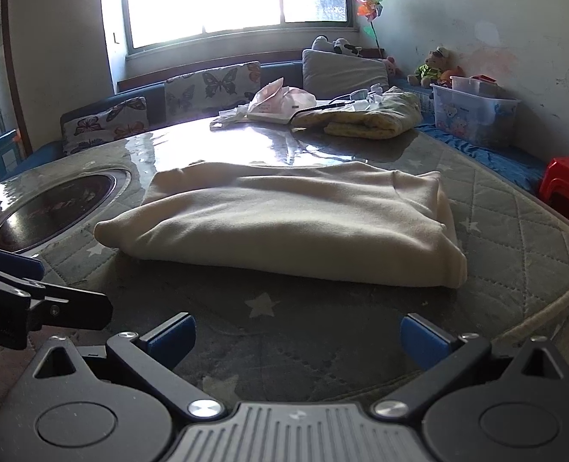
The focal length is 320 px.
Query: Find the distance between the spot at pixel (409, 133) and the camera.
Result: About 471 millimeters from the camera.
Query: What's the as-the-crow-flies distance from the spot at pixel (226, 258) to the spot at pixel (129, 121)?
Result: 1889 millimeters or so.
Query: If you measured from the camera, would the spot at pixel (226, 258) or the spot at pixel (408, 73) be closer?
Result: The spot at pixel (226, 258), it seems.
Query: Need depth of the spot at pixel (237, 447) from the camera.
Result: The depth is 44 millimeters.
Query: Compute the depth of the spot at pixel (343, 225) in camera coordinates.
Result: It's 201 millimeters away.
